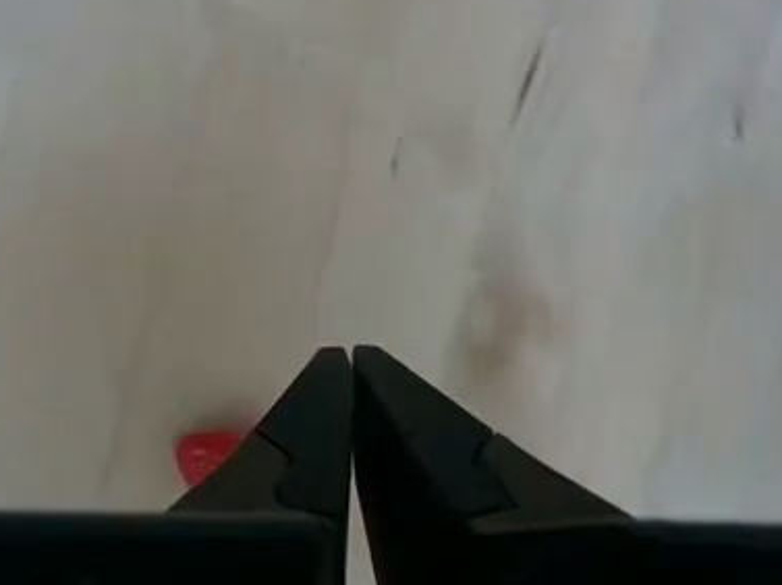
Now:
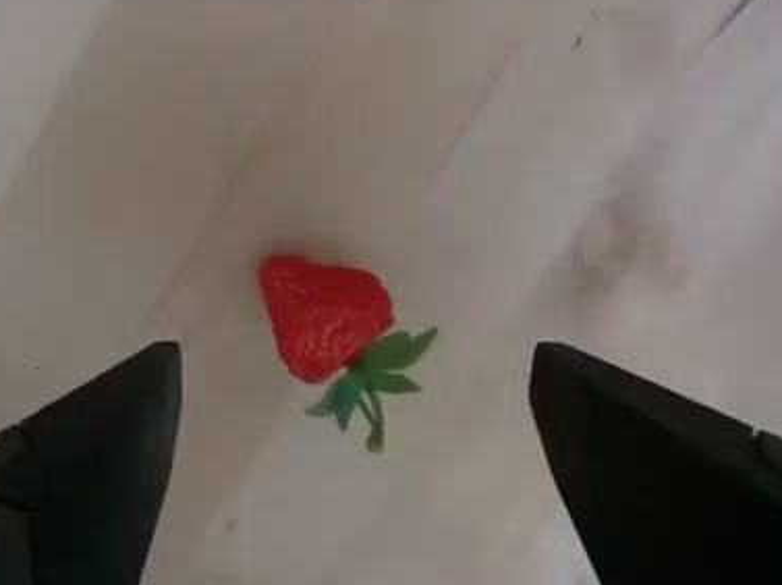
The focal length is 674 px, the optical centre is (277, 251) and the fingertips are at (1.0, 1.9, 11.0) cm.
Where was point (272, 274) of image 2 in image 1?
[188, 454]
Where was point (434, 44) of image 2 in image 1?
[268, 200]
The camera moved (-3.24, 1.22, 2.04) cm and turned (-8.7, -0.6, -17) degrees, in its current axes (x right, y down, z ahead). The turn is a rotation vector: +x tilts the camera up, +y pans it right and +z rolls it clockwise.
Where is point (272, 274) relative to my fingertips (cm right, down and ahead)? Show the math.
Match in image 1: (188, 454)
Lens distortion: small
Corrected for the turn = (188, 454) rotated by (8.7, 0.6, 17) degrees = (159, 315)
Disparity in x = 159 − 272 = -113 px
Pixels from centre = 159 − 277 = -118 px
Depth = (focal length × move right − pixels from centre × move ahead) ÷ disparity = (674 × (-3.24) − (-118) × 2.04) ÷ (-113) = (-2183.76 − (-240.72)) ÷ (-113) = -1943.04 ÷ (-113) = 17.2 cm
Right of the camera = (x − centre x) × depth ÷ focal length = (272 − 277) × 17.2 ÷ 674 = -0.1 cm
Down from the camera = (y − centre y) × depth ÷ focal length = (274 − 251) × 17.2 ÷ 674 = 0.6 cm
Offset = (right, down, depth) − fingertips = (-0.1, 0.6, 17.2) − (1.0, 1.9, 11.0) = (-1.1, -1.3, 6.2) cm
Between the fingers? no
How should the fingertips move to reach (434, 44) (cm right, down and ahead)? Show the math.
Match in image 1: (268, 200)
Lens distortion: small
Corrected for the turn = (268, 200) rotated by (8.7, 0.6, 17) degrees = (306, 97)
Disparity in x = 306 − 434 = -128 px
Pixels from centre = 306 − 277 = 29 px
Depth = (focal length × move right − pixels from centre × move ahead) ÷ disparity = (674 × (-3.24) − 29 × 2.04) ÷ (-128) = (-2183.76 − 59.16) ÷ (-128) = -2242.92 ÷ (-128) = 17.5 cm
Right of the camera = (x − centre x) × depth ÷ focal length = (434 − 277) × 17.5 ÷ 674 = 4.1 cm
Down from the camera = (y − centre y) × depth ÷ focal length = (44 − 251) × 17.5 ÷ 674 = -5.4 cm
Offset = (right, down, depth) − fingertips = (4.1, -5.4, 17.5) − (1.0, 1.9, 11.0) = (3.1, -7.3, 6.5) cm
Between the fingers? no
